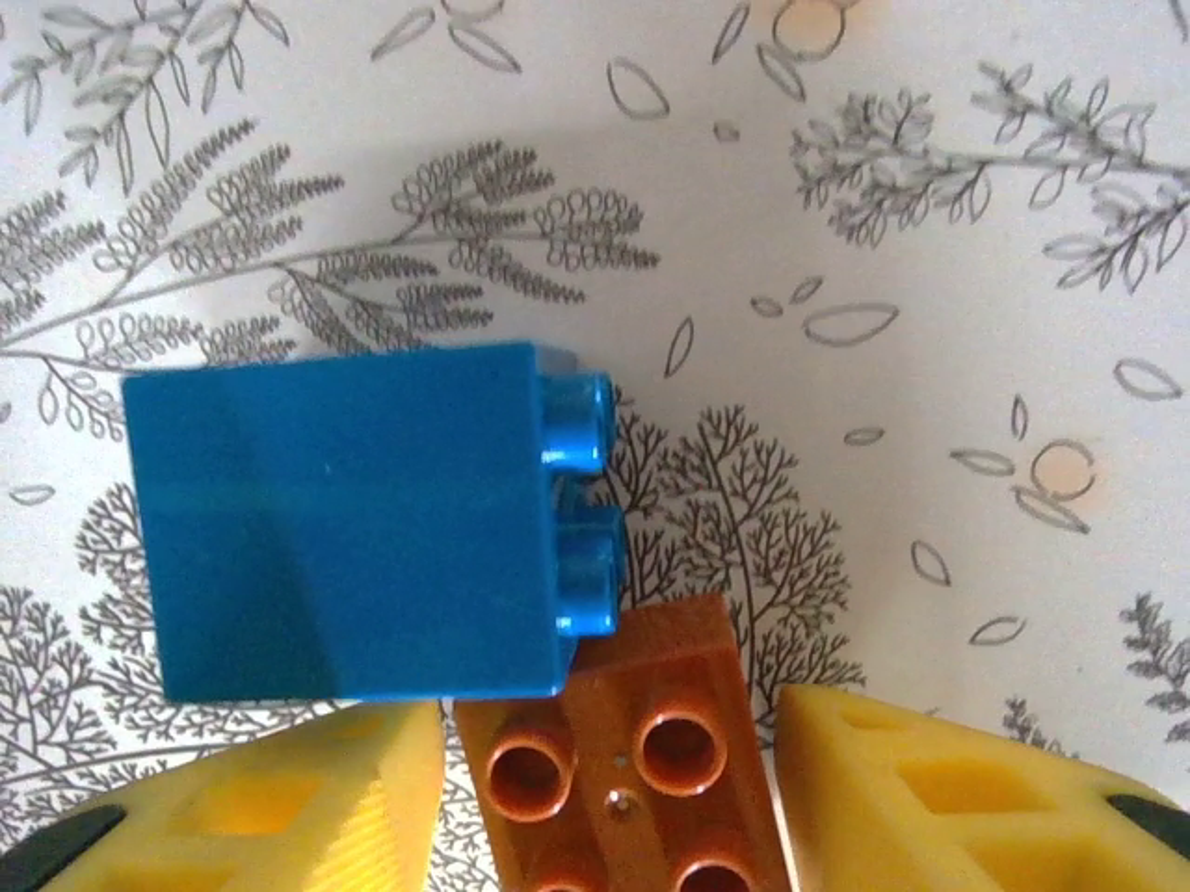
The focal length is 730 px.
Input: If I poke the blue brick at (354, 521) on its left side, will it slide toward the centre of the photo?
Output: Yes.
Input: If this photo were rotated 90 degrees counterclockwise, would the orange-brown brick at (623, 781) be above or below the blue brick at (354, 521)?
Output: Above.
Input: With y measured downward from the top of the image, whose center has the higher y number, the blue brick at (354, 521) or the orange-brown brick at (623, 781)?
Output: The orange-brown brick.
